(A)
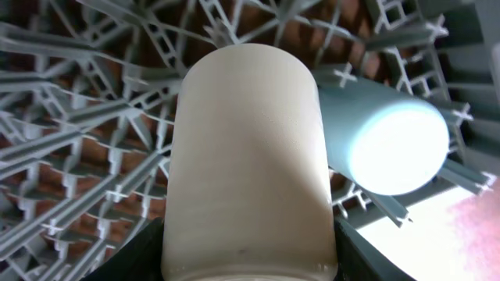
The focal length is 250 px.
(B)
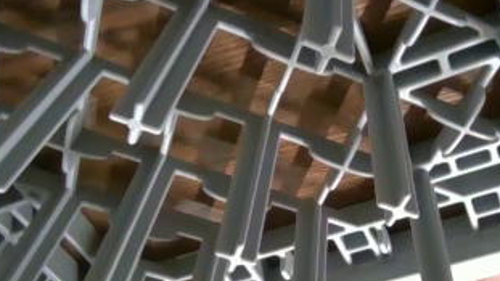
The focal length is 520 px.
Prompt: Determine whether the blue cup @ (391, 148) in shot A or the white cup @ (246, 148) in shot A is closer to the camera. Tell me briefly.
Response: the white cup

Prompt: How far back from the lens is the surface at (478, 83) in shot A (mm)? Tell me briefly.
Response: Around 192 millimeters.

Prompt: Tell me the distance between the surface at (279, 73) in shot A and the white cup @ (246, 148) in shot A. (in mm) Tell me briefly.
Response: About 35 millimeters apart.

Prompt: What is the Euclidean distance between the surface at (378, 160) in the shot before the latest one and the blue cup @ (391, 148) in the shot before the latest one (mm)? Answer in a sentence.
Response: I get 9 millimeters.

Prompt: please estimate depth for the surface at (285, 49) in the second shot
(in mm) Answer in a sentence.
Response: I'd estimate 199 millimeters.

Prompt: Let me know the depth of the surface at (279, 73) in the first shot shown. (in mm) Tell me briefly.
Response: Maybe 95 millimeters.

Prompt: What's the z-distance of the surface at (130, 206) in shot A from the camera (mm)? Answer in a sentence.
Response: I'd say 269 millimeters.

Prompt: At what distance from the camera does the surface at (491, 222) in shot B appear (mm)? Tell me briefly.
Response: 241 millimeters, roughly.

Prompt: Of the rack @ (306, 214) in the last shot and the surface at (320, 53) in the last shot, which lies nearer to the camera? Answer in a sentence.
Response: I'd say the surface at (320, 53) in the last shot.

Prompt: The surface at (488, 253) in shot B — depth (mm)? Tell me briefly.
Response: Maybe 232 millimeters.

